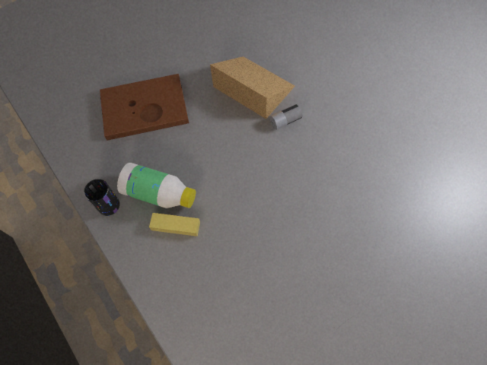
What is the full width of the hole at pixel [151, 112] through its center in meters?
0.041

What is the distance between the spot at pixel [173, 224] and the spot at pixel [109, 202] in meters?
0.102

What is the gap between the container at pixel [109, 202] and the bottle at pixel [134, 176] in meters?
0.007

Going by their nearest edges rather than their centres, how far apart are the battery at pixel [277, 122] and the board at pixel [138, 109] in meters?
0.140

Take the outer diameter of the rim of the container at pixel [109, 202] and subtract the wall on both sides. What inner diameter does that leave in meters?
0.034

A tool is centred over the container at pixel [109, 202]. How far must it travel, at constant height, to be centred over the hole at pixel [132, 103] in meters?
0.190

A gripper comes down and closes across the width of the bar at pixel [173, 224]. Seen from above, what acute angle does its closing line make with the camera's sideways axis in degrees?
78

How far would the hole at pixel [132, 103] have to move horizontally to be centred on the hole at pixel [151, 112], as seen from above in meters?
0.041

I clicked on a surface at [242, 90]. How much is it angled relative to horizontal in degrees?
90

